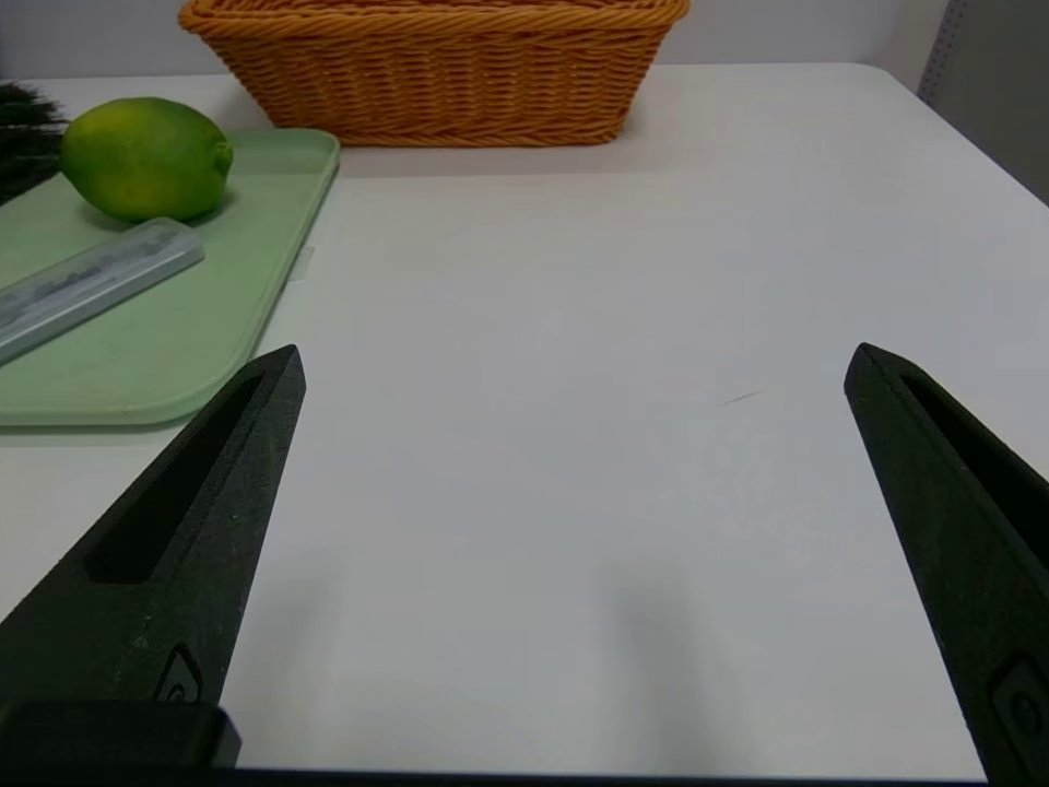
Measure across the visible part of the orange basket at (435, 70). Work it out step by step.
True span ≈ 24.7 cm
Opposite edges: (232, 74), (647, 74)
Apparent span = 647 − 232 = 415 px
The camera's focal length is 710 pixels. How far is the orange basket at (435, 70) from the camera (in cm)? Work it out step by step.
Depth = focal length × true span ÷ apparent span = 710 × 24.7 ÷ 415 = 42.3 cm
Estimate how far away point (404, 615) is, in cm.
20.7
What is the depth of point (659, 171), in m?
0.426
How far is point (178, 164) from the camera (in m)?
0.352
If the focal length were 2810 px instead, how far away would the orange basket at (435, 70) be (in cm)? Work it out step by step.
Depth = focal length × true span ÷ apparent span = 2810 × 24.7 ÷ 415 = 167.2 cm
